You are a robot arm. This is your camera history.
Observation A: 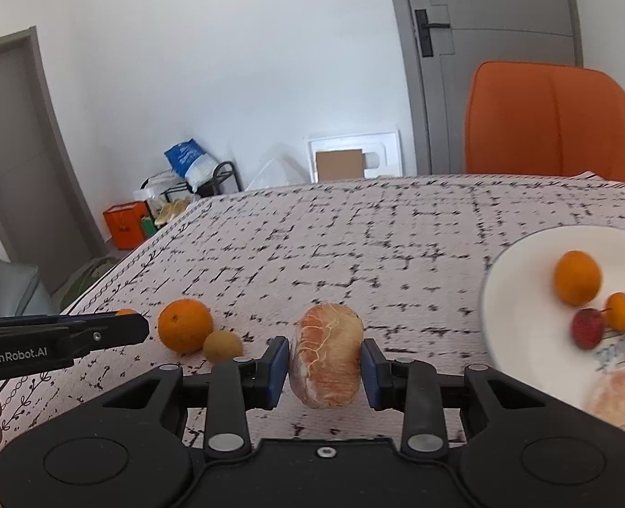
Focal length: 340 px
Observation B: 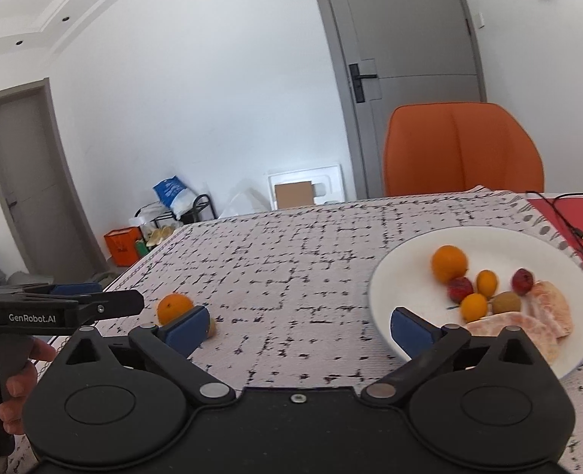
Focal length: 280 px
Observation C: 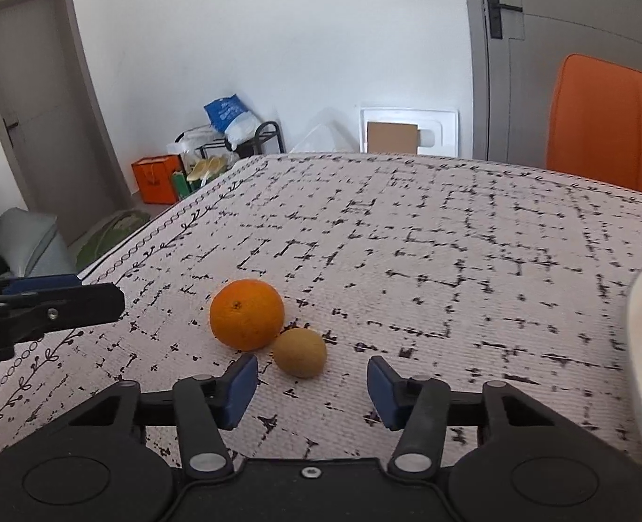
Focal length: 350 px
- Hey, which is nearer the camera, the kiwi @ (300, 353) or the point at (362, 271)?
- The kiwi @ (300, 353) is closer to the camera.
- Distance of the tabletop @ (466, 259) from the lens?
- Close to 0.232 m.
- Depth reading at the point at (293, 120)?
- Estimated at 1.767 m.
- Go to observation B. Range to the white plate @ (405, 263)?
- The camera is 0.254 m from the white plate @ (405, 263).
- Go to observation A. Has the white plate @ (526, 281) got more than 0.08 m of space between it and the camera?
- Yes
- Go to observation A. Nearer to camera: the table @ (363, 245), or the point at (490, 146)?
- It's the table @ (363, 245).
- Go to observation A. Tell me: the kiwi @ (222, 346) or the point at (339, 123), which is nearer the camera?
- The kiwi @ (222, 346) is nearer the lens.
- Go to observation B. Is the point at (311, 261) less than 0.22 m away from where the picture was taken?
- No
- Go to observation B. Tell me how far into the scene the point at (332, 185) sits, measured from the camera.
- Somewhere near 1.711 m.
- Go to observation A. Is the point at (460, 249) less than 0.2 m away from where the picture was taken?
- No
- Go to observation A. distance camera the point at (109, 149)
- About 2.105 m.
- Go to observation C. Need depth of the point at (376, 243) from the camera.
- Around 0.262 m.
